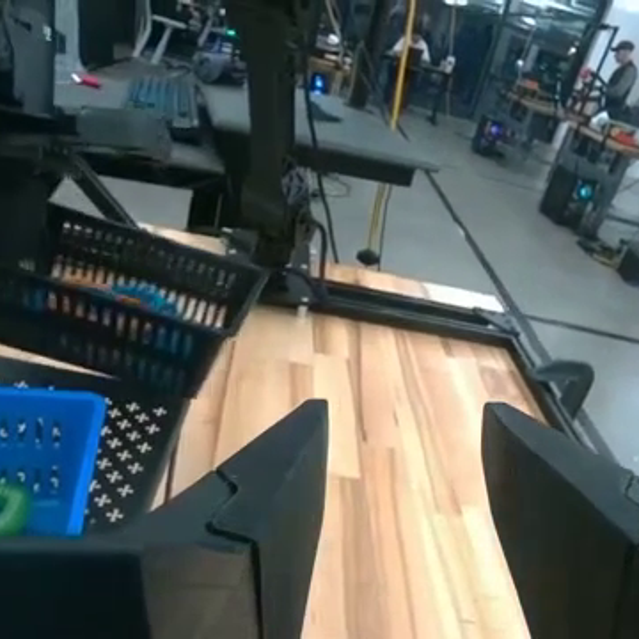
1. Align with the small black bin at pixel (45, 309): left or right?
Left.
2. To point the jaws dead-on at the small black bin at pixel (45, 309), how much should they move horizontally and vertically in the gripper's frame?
Left: 7.8 in and down: 2.2 in.
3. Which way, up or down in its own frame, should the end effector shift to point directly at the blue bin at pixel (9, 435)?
Down.
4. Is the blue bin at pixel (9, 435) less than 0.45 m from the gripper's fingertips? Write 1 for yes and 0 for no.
1
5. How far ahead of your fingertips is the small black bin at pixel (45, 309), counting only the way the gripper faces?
8.7 in.
